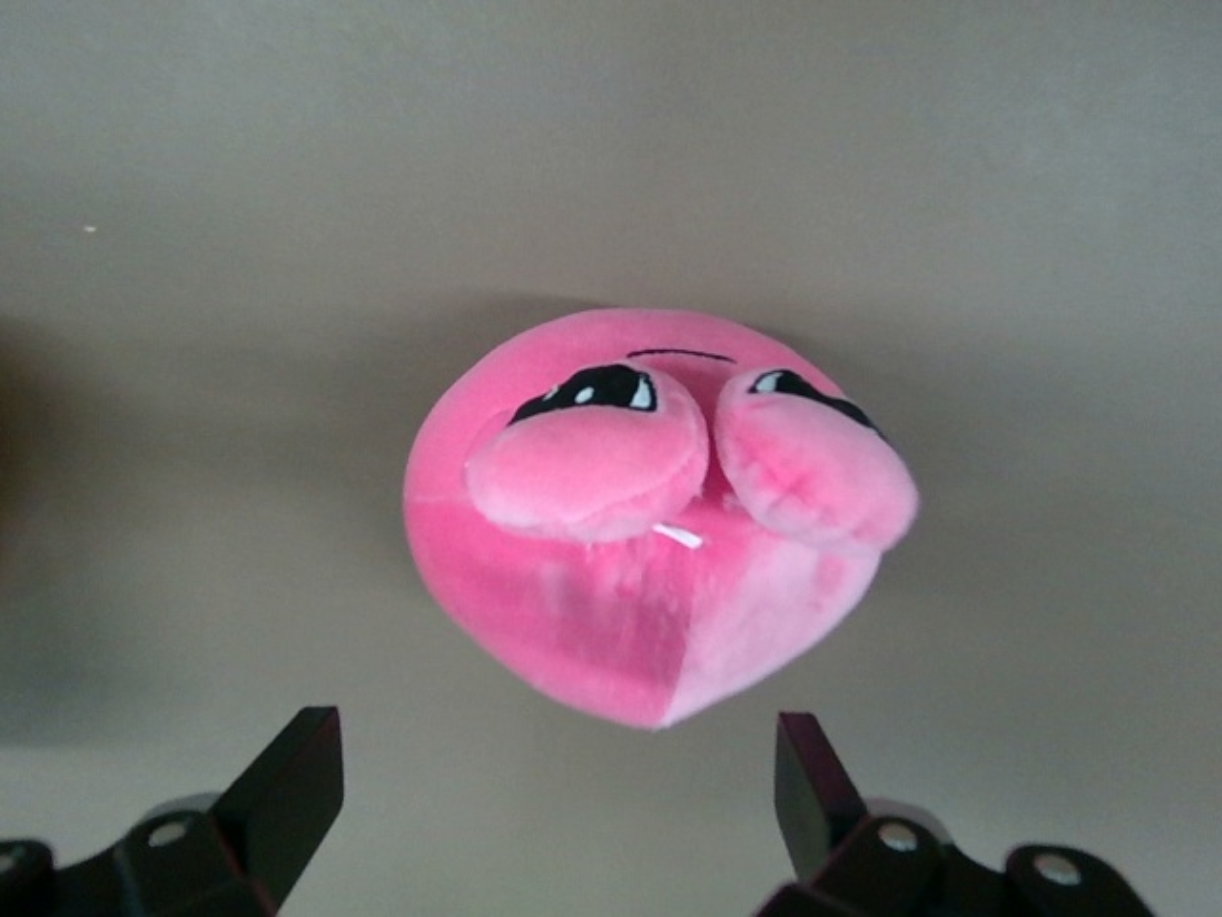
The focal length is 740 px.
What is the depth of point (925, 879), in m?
0.10
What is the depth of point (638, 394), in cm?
18.5
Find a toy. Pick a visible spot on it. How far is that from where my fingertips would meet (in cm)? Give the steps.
Where the fingertips would meet: at (567, 730), depth ~ 16.4 cm
Toy: at (652, 505), depth ~ 16.9 cm
Ahead = object depth - fingertip depth = 16.9 - 16.4 = 0.5 cm
Right of the fingertips ~ 1.9 cm
Down from the fingertips ~ -5.0 cm
Straight-line distance = sqrt(ahead**2 + right**2 + down**2) = sqrt(0.5**2 + 1.9**2 + (-5.0)**2) = 5.4 cm
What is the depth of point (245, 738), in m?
0.41
